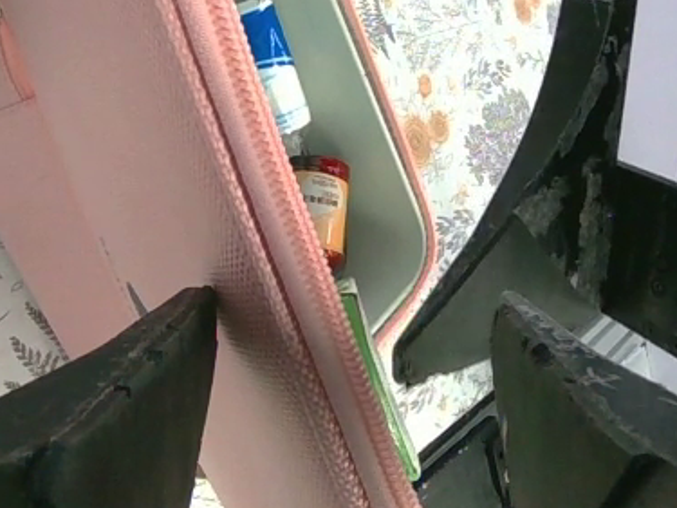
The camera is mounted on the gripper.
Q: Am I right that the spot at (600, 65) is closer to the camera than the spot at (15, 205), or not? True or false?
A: true
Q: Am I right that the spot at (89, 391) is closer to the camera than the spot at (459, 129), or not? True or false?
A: true
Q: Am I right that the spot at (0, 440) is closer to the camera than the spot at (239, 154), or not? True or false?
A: true
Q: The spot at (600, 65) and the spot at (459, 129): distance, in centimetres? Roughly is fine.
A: 51
